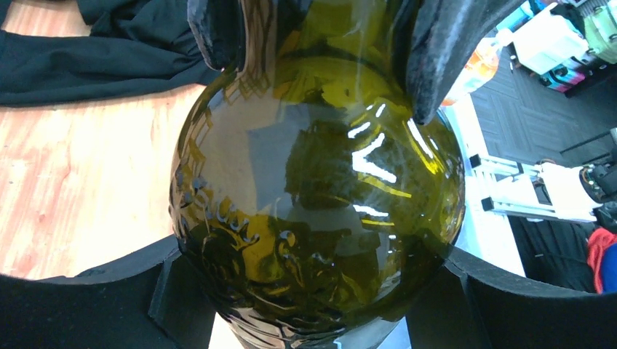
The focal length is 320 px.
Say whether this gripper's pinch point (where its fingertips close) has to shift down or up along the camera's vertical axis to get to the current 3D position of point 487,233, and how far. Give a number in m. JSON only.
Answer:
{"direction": "down", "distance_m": 0.104}

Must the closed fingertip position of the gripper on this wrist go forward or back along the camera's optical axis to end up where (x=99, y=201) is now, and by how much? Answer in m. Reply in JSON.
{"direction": "forward", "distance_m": 0.231}

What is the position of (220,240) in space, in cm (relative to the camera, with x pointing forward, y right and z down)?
(7.4, -2.2, 1.5)

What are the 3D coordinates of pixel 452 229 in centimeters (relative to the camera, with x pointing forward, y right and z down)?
(8.5, 3.8, 1.4)

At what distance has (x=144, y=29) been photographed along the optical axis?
1.430 feet

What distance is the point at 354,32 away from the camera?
0.06 meters

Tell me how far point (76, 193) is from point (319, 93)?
42.2cm

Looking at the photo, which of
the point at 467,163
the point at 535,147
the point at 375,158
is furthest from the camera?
the point at 535,147

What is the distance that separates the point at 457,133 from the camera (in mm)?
781

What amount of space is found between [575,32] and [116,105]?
3.77 m

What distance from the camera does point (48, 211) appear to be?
35.4cm

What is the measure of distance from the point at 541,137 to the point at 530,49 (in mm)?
910

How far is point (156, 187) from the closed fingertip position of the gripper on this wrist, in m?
0.34

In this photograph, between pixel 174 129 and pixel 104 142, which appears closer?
pixel 104 142

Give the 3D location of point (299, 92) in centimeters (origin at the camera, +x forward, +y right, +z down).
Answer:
(6.7, -0.3, -1.8)

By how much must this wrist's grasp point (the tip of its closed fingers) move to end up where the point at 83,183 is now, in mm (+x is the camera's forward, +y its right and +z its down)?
(231, -282, -11)

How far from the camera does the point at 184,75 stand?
1.551 ft

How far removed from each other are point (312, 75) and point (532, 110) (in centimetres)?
364.5

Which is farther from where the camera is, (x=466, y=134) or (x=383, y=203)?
(x=466, y=134)

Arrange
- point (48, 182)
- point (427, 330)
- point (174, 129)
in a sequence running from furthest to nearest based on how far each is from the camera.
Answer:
point (174, 129)
point (48, 182)
point (427, 330)

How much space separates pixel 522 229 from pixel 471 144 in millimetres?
294

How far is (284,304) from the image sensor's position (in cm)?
7.4

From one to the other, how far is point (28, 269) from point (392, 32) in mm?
434

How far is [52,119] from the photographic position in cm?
39.0

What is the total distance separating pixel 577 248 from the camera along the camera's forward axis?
931 millimetres

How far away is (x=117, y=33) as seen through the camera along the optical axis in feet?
1.46

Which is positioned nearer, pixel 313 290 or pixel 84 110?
pixel 313 290
